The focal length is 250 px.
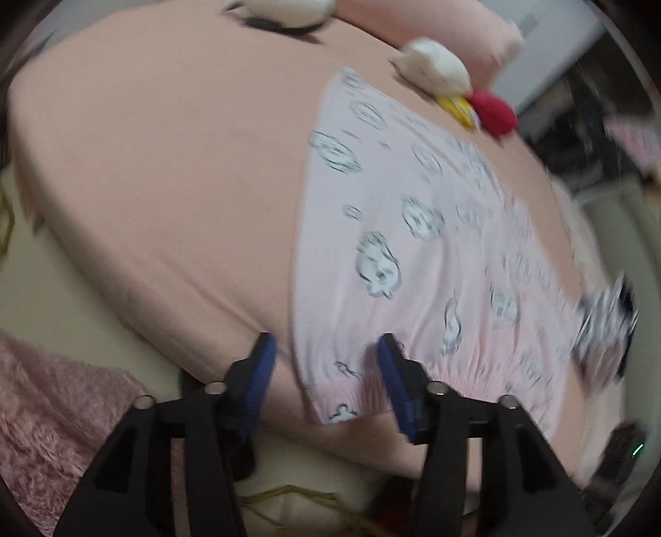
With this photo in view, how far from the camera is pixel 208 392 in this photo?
0.07 m

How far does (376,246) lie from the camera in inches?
6.42

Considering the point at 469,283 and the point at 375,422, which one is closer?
the point at 375,422

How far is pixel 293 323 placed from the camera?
12.4 cm

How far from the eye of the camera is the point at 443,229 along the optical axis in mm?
202

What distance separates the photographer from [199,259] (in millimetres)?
122

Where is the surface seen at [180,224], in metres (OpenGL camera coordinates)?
(-0.081, 0.028, -0.126)

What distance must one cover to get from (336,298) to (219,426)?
91mm

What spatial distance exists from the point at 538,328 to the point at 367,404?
0.26 meters

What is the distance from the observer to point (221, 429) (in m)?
0.06

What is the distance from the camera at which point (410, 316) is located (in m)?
0.15

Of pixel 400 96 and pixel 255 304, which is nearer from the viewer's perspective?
pixel 255 304

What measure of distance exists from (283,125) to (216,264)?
143 millimetres

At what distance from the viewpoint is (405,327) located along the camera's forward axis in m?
0.15

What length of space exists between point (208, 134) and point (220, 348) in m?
0.16

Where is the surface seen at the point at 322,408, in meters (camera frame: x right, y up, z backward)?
(-0.001, -0.065, -0.112)

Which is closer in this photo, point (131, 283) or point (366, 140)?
point (131, 283)

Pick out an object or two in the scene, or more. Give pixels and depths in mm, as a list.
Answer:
- pink printed garment (417,256): 175 mm
